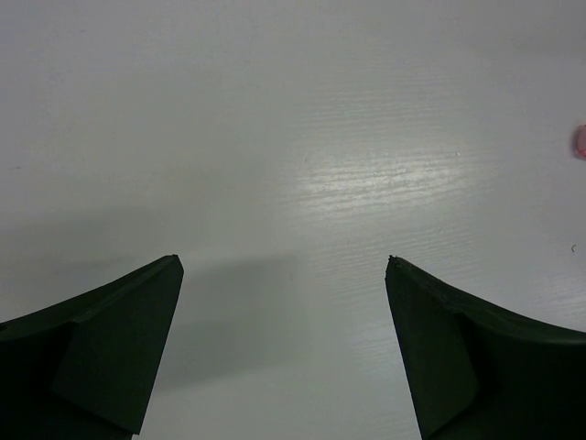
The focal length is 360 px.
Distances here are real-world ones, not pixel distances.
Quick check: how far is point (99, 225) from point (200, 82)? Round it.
11 cm.
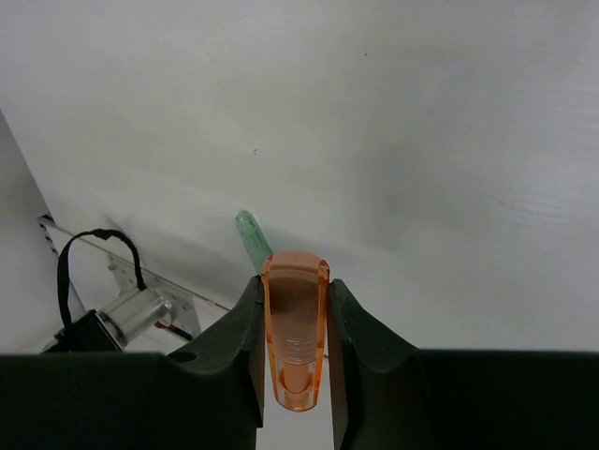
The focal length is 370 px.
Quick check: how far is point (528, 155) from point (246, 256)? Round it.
29 cm.
